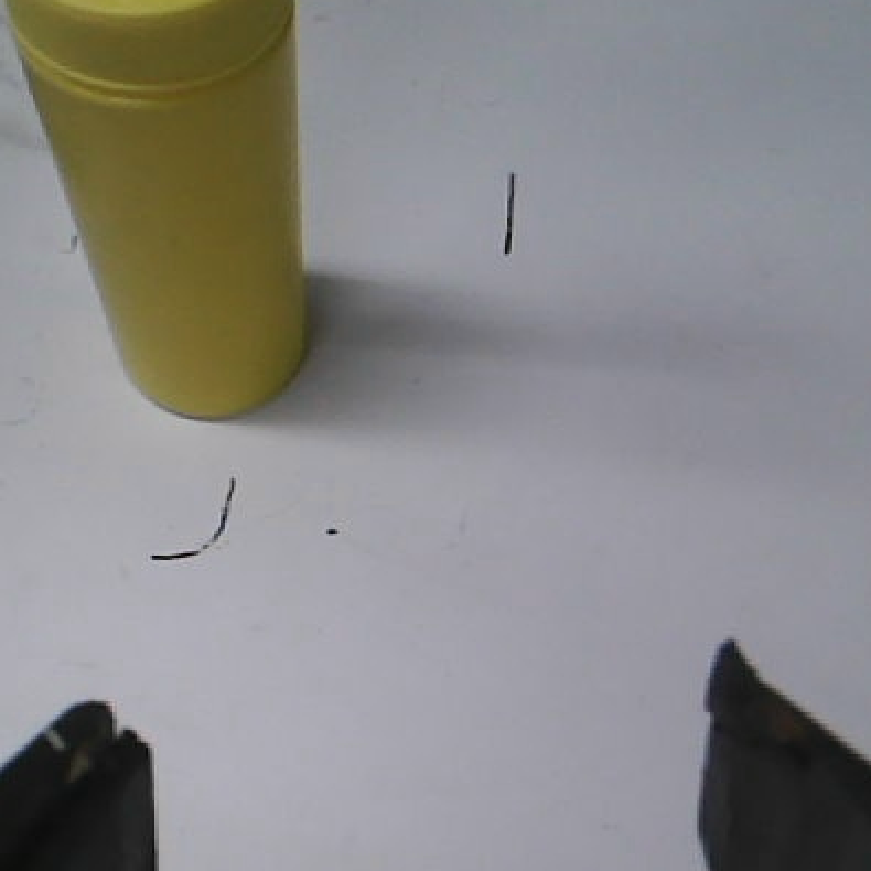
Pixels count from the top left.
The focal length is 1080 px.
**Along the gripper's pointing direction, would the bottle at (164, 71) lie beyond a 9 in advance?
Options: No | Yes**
No

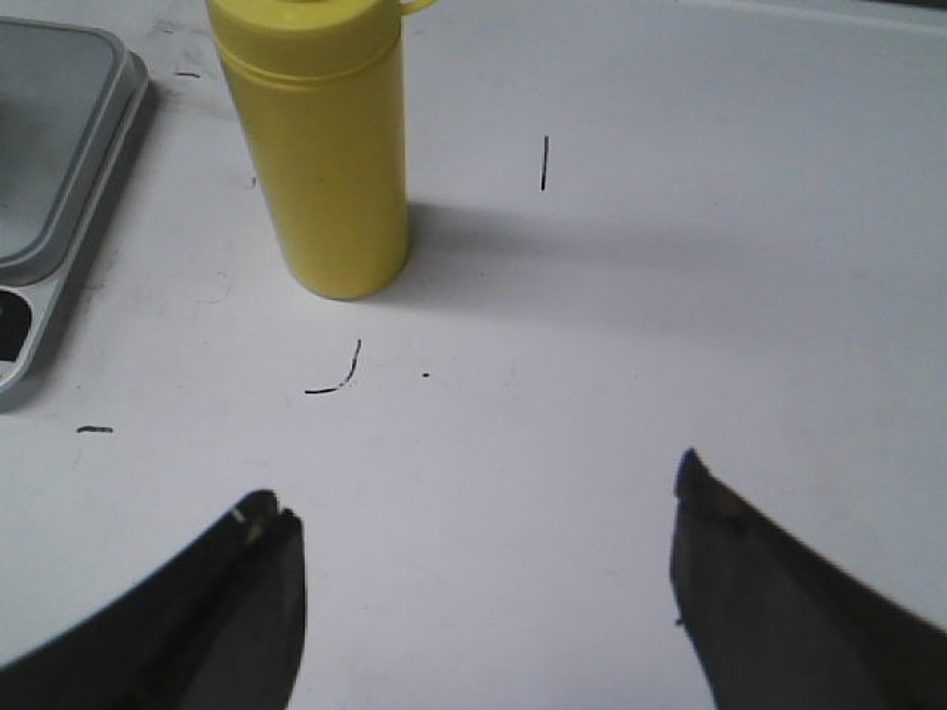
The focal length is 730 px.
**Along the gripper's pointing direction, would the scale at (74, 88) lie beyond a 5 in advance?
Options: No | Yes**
Yes

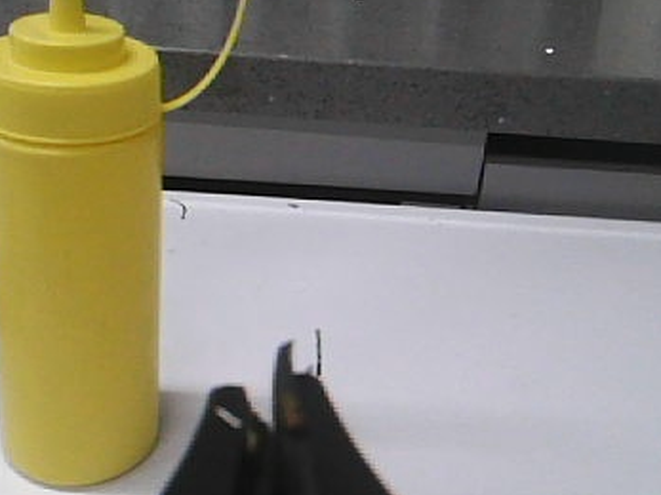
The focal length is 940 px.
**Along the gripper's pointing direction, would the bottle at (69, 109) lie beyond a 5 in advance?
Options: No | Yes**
Yes

